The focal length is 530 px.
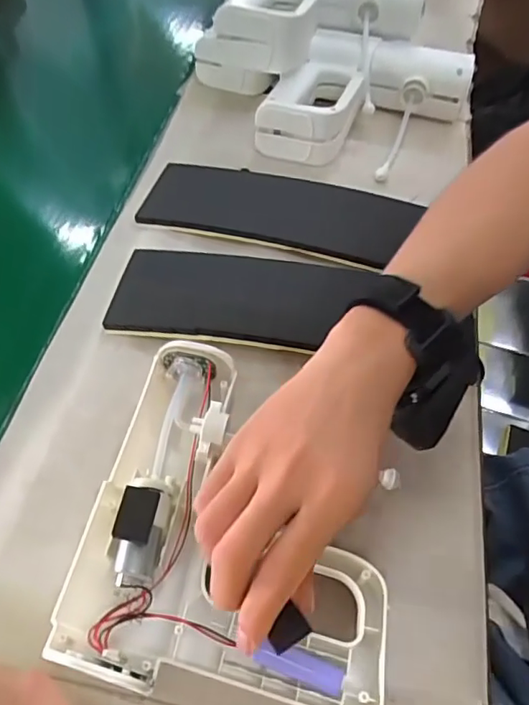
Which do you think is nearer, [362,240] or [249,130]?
[362,240]

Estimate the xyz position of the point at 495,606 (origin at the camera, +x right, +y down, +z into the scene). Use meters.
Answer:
(0.179, 0.197, 0.409)

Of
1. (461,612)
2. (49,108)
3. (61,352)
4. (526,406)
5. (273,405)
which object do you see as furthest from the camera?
(49,108)

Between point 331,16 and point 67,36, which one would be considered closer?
point 331,16

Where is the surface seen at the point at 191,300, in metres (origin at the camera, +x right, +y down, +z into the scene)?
(-0.061, -0.043, 0.440)

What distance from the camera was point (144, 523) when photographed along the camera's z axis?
304mm

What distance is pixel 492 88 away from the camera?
992 mm

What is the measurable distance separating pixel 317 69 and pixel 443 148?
167mm

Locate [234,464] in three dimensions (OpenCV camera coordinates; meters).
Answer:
(-0.015, 0.056, 0.263)

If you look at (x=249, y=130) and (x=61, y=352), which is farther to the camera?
(x=249, y=130)

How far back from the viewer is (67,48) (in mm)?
1262

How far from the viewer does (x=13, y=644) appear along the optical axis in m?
0.30

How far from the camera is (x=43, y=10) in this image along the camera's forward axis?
1164 mm

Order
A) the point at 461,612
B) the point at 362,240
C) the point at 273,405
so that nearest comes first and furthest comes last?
1. the point at 273,405
2. the point at 461,612
3. the point at 362,240

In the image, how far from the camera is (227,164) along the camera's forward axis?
0.56 metres

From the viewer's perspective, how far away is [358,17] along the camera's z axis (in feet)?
2.02

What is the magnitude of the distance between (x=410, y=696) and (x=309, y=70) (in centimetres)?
59.8

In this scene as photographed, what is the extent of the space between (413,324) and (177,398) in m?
0.17

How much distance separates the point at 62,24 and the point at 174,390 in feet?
3.89

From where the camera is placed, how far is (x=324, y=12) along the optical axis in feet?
1.99

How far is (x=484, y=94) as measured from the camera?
0.99 meters

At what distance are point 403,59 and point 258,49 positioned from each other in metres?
0.17

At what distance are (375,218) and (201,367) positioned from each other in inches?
10.23
